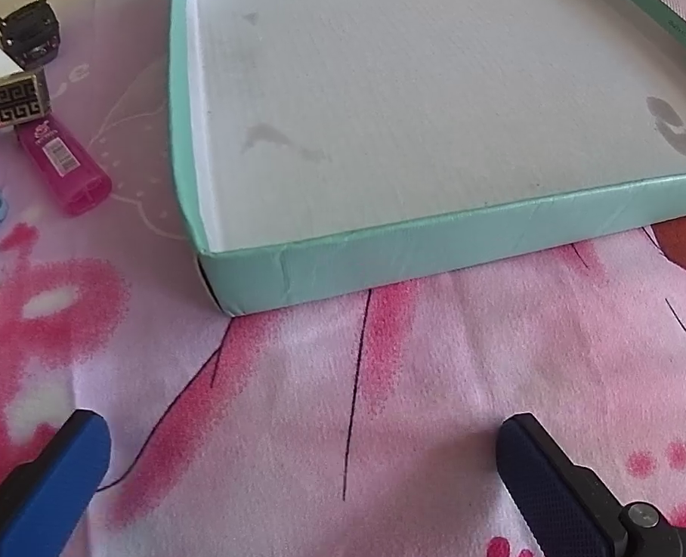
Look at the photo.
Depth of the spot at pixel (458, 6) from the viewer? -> Approx. 22.4 cm.
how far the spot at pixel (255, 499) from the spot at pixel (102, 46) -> Approx. 23.2 cm.
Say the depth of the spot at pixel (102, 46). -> Approx. 20.3 cm.
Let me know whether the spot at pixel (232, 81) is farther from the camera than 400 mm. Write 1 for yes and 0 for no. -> 0
